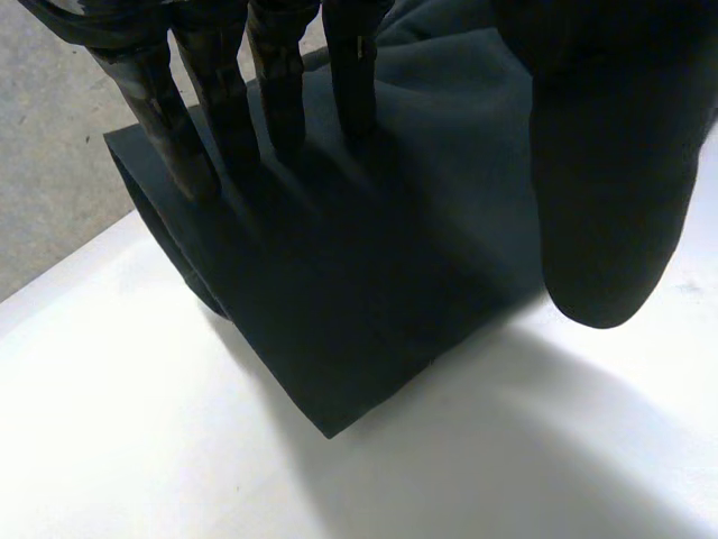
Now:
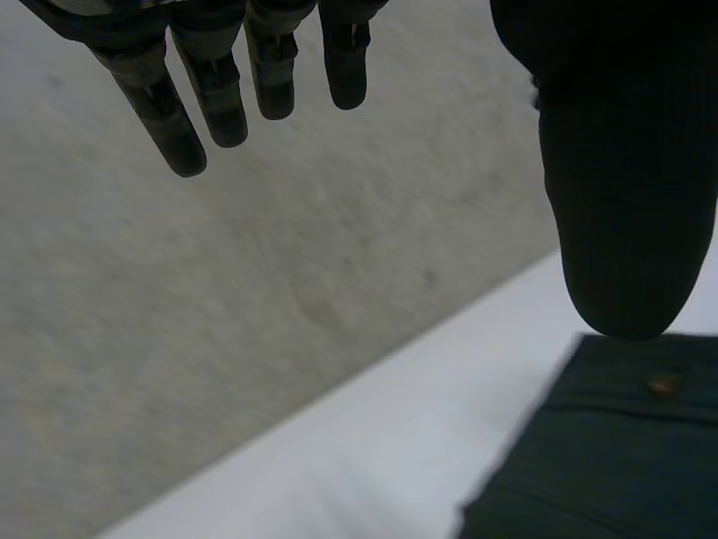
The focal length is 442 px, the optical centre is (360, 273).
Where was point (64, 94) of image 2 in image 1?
out of view
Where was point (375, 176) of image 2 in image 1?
out of view
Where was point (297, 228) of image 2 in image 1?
out of view
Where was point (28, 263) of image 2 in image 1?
out of view
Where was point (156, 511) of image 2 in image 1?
[117, 227]
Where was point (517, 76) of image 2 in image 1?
out of view
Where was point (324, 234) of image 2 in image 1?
out of view
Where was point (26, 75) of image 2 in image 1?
out of view
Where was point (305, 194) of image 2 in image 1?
out of view
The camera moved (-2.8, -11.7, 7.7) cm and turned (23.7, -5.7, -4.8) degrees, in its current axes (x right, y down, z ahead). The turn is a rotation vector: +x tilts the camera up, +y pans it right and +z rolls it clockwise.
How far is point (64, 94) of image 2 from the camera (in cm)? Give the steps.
Same point in image 1: out of view, so can't triangulate
Estimated depth ≈ 49.2 cm
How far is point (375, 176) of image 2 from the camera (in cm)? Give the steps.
Same point in image 1: out of view, so can't triangulate
Estimated depth ≈ 64.7 cm
